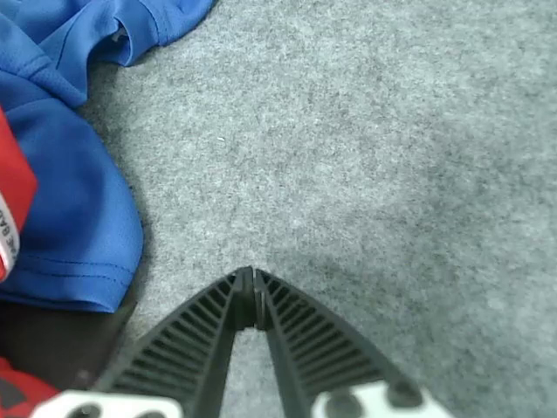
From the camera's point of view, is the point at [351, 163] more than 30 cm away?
no

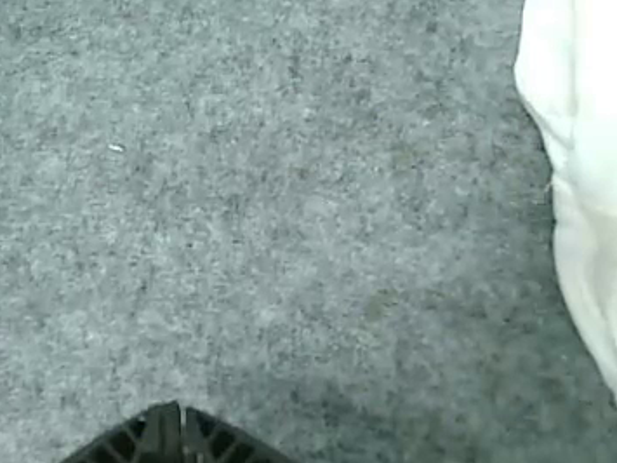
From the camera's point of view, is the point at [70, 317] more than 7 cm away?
yes

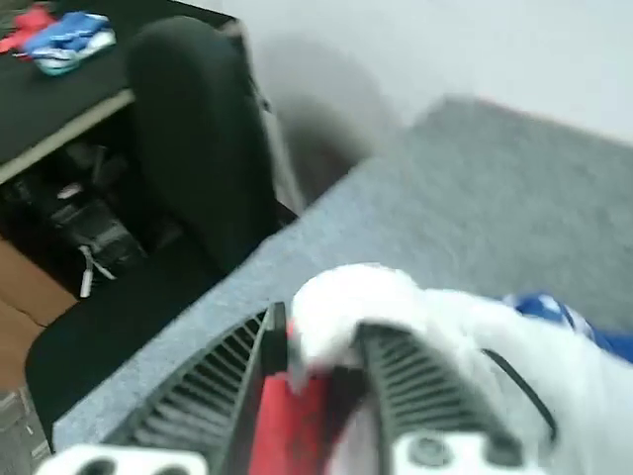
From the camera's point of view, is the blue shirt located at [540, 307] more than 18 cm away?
yes

